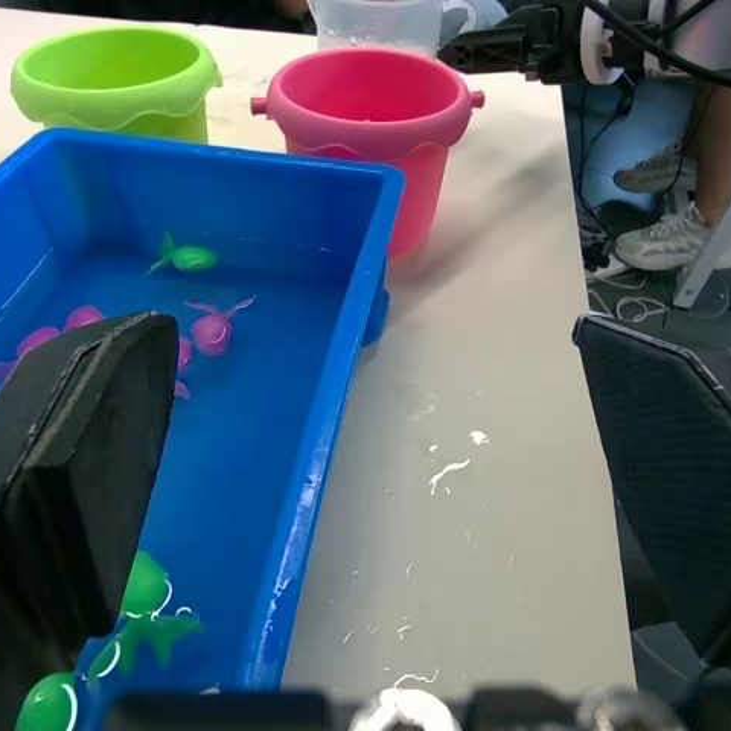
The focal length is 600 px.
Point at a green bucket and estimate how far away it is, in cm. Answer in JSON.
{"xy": [69, 90], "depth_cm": 30.8}
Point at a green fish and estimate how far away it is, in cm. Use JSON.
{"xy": [188, 258], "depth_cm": 32.3}
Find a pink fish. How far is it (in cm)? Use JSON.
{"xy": [212, 331], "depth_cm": 28.6}
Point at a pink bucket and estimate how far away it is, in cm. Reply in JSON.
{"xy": [373, 105], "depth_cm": 38.1}
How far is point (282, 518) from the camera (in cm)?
15.7
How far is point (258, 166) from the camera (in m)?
0.289
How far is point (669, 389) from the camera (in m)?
0.073
